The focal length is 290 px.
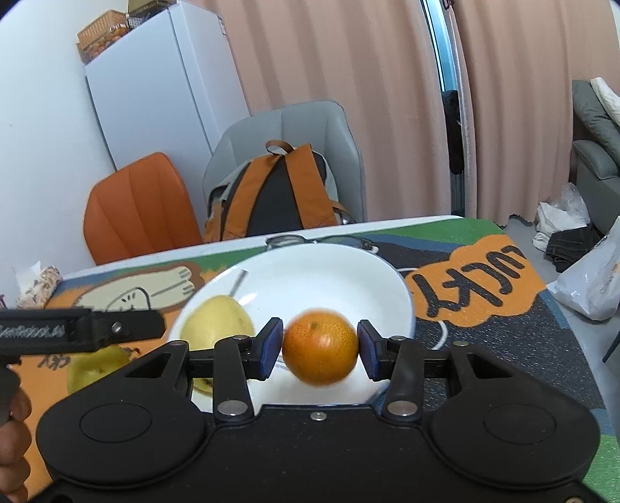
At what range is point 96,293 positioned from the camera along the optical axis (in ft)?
1.378

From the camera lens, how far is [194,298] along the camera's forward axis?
0.859 feet

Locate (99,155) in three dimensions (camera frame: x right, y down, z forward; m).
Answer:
(-0.945, -0.431, 0.921)

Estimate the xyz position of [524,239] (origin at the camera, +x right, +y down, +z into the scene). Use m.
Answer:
(1.189, -0.093, 1.357)

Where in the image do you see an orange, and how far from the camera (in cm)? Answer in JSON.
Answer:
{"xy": [321, 346], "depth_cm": 11.3}

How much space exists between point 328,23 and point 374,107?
1.580ft

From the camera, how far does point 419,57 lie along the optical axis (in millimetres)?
1050

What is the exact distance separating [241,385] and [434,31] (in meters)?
1.637

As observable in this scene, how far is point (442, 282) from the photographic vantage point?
10.42 inches

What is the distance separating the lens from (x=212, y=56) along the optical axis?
0.896 m

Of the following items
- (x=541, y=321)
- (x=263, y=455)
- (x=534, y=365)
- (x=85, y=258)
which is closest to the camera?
(x=263, y=455)

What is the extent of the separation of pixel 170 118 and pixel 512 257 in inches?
43.64

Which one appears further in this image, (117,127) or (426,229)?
(117,127)

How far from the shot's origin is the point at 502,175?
130.1 cm

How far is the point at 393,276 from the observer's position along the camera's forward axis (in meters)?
0.229

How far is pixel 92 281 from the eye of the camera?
1.526ft

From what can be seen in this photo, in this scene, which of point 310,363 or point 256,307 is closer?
point 310,363

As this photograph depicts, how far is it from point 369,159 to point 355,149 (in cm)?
80.6
